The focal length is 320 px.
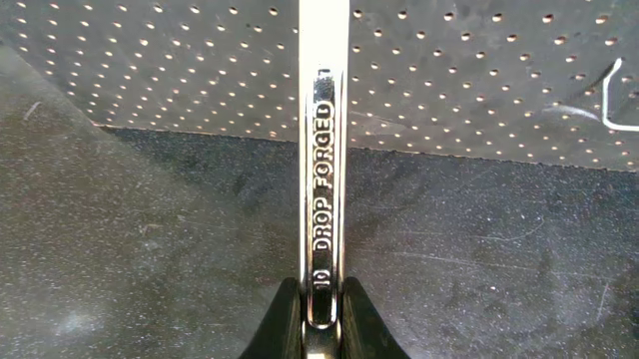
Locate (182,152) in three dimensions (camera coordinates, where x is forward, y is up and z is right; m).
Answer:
(0.342, 0.030, -0.138)

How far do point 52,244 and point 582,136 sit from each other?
48.3 cm

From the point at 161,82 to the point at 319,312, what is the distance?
0.869ft

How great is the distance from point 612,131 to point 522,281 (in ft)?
0.443

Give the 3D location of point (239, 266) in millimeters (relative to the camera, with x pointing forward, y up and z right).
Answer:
(287, -77, -65)

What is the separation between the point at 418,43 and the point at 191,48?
0.532 ft

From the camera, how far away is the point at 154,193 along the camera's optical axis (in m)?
0.325

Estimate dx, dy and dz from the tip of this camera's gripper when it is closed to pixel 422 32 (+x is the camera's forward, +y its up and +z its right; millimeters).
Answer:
(103, 128, 68)

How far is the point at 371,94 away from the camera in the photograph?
0.253 meters

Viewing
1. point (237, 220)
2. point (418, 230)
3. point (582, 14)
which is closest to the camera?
point (582, 14)

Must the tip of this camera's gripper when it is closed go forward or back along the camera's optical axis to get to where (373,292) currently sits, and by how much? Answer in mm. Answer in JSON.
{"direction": "forward", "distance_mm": 172}

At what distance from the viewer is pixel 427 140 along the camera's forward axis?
29.4 centimetres

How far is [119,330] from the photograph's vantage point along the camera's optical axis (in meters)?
0.275

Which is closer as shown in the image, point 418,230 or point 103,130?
point 418,230

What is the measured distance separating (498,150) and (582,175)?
0.264 feet

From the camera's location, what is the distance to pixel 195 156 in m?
0.338

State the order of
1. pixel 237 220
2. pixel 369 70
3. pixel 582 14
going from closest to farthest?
1. pixel 582 14
2. pixel 369 70
3. pixel 237 220

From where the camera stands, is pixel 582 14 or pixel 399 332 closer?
pixel 582 14

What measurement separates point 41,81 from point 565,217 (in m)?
0.597

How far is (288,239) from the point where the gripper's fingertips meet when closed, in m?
0.198

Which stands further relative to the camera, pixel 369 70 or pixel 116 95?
pixel 116 95

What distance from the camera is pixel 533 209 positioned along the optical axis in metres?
0.281

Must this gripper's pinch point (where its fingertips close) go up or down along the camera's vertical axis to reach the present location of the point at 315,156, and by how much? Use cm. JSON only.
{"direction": "up", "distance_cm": 4.2}

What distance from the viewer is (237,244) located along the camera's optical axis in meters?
0.296

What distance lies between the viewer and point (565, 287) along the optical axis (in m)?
0.254

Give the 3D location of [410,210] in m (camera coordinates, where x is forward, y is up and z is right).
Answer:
(0.292, -0.028, 0.089)

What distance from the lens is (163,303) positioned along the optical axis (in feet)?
0.922
